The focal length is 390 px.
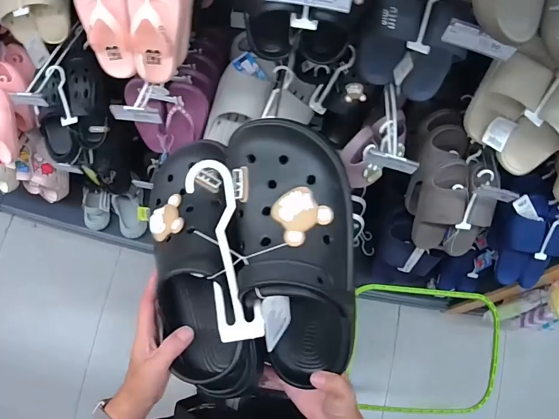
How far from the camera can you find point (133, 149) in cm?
126.2

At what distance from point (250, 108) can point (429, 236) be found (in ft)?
1.83

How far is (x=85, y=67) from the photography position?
824mm

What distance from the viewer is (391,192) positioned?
1.10 m

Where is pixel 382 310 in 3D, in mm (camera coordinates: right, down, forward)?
(458, 440, 1608)

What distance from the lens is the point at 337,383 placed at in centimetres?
37.1

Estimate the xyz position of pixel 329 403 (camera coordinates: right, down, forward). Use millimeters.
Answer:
(62, 215, 387)

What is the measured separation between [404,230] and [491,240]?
272 mm

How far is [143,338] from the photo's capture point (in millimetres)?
374

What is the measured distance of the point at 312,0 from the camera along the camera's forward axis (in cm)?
40.5

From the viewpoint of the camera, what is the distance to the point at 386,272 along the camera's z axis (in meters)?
1.32

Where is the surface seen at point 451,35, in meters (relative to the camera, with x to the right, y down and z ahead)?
(0.225, -0.214, 0.417)

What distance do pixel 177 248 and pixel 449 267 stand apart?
1.14 meters

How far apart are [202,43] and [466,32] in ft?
2.31

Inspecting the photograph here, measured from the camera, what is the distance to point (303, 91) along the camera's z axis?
0.88m

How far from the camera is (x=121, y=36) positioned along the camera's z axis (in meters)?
0.59

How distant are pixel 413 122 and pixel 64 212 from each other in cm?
133.6
